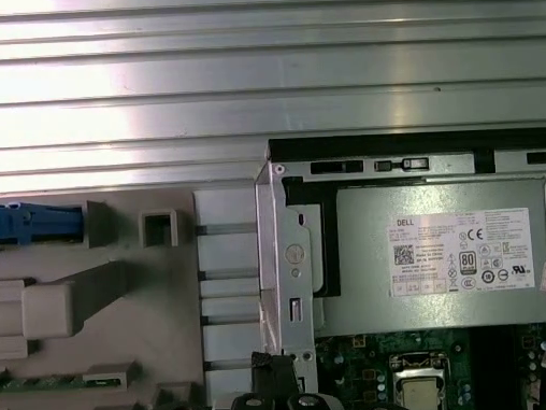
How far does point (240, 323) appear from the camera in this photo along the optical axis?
373mm

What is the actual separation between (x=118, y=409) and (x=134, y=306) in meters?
0.09

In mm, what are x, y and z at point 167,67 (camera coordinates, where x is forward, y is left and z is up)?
(375, 95, 123)

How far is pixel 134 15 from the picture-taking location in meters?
0.37

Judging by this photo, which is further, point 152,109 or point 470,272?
point 152,109

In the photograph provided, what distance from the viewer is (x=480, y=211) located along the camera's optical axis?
230 millimetres

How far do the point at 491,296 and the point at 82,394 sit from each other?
32.5cm

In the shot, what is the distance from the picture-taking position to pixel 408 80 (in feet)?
1.29

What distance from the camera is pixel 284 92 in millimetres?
383

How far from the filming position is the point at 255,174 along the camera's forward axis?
37.8 cm

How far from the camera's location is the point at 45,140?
364mm

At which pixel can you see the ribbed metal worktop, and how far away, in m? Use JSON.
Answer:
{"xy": [227, 48], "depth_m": 0.380}

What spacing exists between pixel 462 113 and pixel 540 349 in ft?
0.70

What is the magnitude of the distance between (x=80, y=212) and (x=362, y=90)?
0.866 ft

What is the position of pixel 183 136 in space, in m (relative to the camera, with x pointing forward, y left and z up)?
(0.374, 0.080, 0.061)

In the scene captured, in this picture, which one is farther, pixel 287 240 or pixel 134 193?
pixel 134 193

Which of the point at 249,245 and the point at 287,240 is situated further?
the point at 249,245

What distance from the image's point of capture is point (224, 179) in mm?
376
